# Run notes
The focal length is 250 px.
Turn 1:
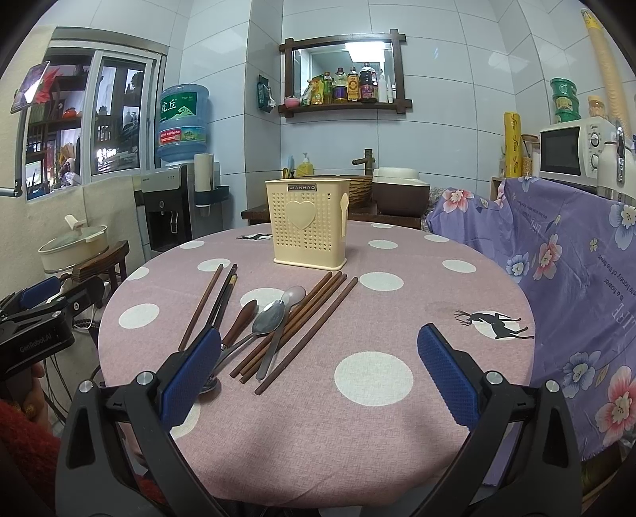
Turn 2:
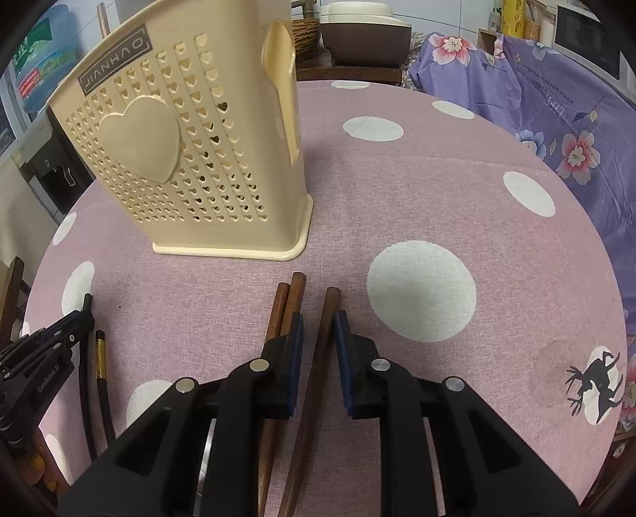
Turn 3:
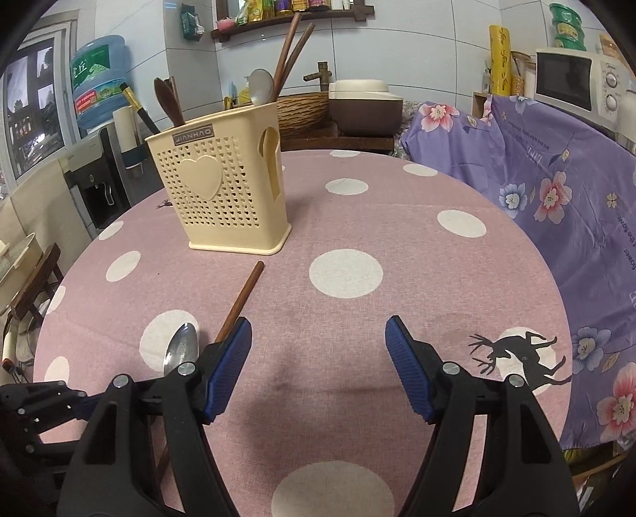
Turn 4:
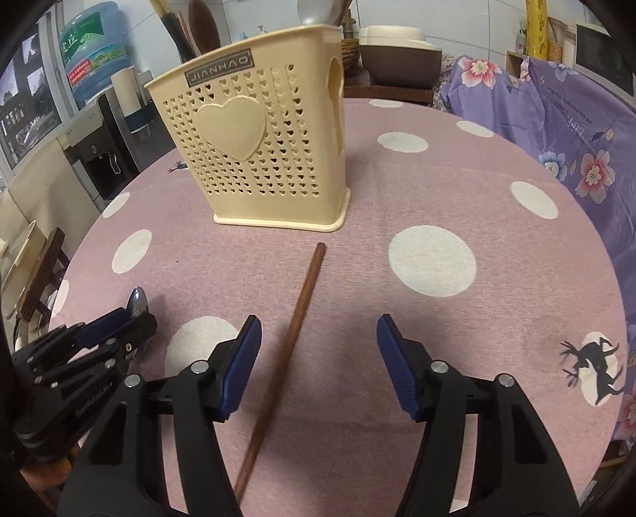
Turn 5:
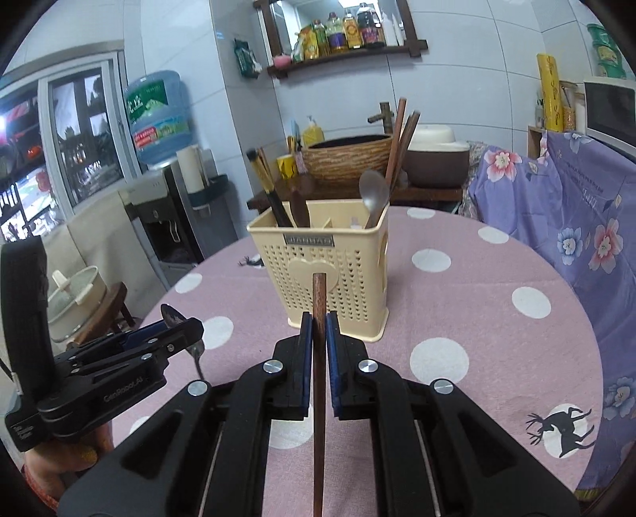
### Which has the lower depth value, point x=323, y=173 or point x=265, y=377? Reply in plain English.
Comparing how far point x=323, y=173 and point x=265, y=377 are from the camera, the nearer is point x=265, y=377.

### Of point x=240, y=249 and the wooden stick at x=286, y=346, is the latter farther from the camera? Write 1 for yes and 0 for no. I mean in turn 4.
0

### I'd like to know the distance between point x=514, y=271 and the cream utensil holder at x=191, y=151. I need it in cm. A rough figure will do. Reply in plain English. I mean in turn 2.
The actual distance between point x=514, y=271 and the cream utensil holder at x=191, y=151 is close to 21 cm.

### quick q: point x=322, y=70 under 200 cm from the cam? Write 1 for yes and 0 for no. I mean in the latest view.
1

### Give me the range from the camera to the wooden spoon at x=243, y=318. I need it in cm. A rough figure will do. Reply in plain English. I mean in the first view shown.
From the look of it, the wooden spoon at x=243, y=318 is 27 cm from the camera.

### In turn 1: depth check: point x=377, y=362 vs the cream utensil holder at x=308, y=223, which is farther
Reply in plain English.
Seen from the camera, of point x=377, y=362 and the cream utensil holder at x=308, y=223 the further one is the cream utensil holder at x=308, y=223.

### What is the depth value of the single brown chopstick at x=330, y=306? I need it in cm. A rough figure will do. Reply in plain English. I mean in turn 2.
The image puts the single brown chopstick at x=330, y=306 at a depth of 13 cm.

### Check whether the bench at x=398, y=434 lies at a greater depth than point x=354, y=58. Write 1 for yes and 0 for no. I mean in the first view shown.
0

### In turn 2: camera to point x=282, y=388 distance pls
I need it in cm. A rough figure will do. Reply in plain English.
Along the camera's viewing axis, point x=282, y=388 is 7 cm out.

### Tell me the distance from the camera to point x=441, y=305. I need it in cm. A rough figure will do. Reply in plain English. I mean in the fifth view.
The camera is separated from point x=441, y=305 by 31 cm.

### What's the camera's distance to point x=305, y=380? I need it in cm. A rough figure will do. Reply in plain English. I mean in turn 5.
The distance between the camera and point x=305, y=380 comes out to 7 cm.

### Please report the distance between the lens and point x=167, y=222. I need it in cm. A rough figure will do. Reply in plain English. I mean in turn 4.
Looking through the camera, point x=167, y=222 is about 25 cm away.

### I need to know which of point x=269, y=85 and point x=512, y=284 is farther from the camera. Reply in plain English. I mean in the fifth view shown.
Between point x=269, y=85 and point x=512, y=284, the greater distance from the camera belongs to point x=269, y=85.

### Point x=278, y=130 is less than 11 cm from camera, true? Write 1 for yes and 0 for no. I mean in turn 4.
0

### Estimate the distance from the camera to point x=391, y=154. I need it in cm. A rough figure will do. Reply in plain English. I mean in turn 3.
The image puts point x=391, y=154 at a depth of 70 cm.

